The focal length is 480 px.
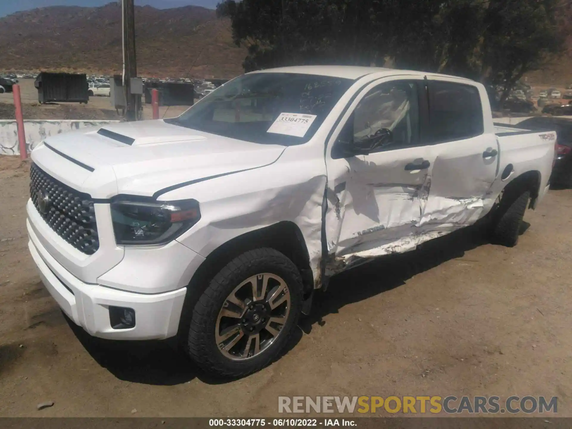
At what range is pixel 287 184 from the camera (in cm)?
296

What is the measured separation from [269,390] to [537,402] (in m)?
1.71

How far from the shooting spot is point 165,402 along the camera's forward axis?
9.38ft

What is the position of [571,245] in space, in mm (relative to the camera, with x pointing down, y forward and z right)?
(382, 5977, 3540)

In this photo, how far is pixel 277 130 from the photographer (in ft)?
11.3

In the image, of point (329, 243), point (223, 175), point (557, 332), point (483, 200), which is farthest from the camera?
point (483, 200)

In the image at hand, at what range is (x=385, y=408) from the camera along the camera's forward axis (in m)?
2.95

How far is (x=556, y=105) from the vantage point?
39812mm

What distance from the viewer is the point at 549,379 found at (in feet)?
10.8

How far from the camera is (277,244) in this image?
313 centimetres

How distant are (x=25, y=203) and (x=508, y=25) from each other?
996 inches

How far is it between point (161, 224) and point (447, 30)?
21.3 meters

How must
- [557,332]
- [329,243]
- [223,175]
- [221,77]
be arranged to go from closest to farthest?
[223,175] → [329,243] → [557,332] → [221,77]

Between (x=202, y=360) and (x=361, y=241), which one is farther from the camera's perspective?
(x=361, y=241)

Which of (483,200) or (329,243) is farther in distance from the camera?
(483,200)

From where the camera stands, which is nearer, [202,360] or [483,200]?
[202,360]

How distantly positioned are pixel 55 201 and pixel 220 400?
155 cm

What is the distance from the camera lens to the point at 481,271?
5.03 metres

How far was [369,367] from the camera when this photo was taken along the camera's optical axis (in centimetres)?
331

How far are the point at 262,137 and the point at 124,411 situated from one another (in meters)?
1.96

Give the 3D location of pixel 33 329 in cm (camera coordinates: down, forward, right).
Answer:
(83, 348, -182)

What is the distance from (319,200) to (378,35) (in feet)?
58.9

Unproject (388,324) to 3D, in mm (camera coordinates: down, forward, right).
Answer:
(885, 3879, 827)
